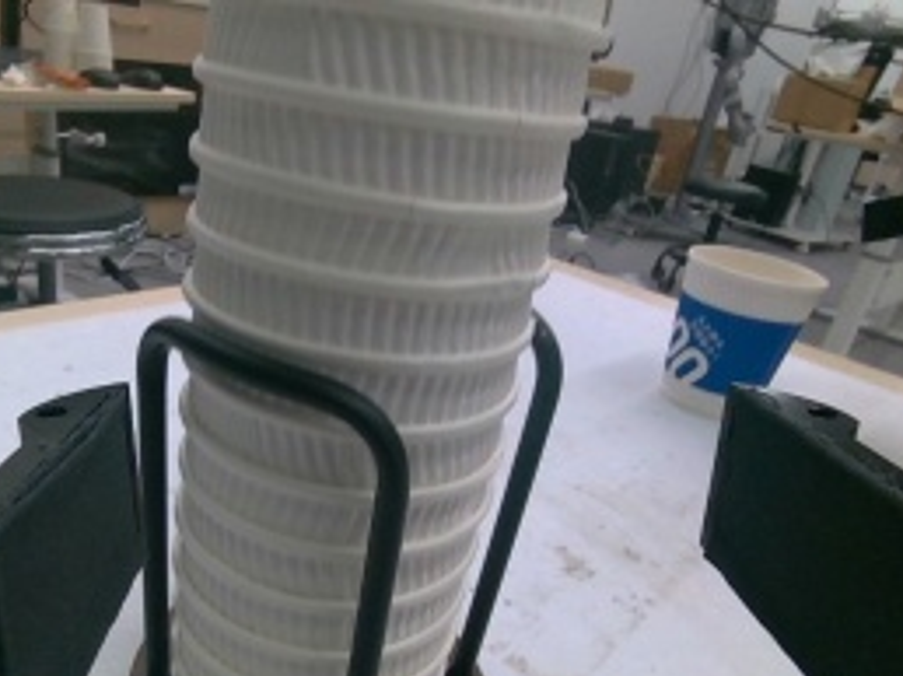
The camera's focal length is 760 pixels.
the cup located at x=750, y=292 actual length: 4.3 in
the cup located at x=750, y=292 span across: 2.5 in
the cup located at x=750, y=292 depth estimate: 16.9 in
